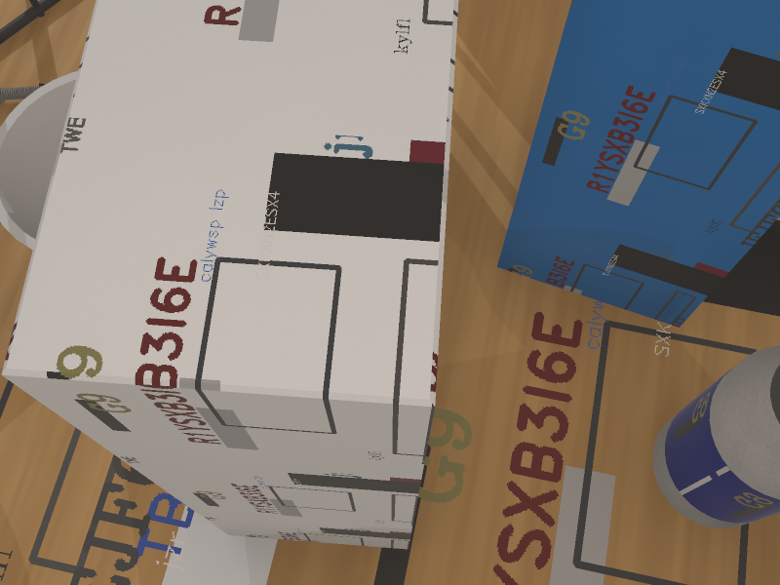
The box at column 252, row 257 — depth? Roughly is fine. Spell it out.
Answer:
One hundred thirty millimetres.
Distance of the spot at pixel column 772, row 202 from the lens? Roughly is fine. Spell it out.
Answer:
Two hundred thirty-nine millimetres.
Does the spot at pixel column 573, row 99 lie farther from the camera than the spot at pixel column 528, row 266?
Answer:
Nope.
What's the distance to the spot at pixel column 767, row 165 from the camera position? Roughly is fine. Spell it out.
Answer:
Two hundred twenty-six millimetres.
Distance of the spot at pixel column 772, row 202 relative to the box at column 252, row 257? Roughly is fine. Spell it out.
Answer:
One hundred sixty-seven millimetres.
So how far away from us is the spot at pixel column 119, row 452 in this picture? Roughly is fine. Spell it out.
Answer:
One hundred seventy-three millimetres.
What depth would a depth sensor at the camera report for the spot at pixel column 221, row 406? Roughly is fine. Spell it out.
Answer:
One hundred thirty-one millimetres.
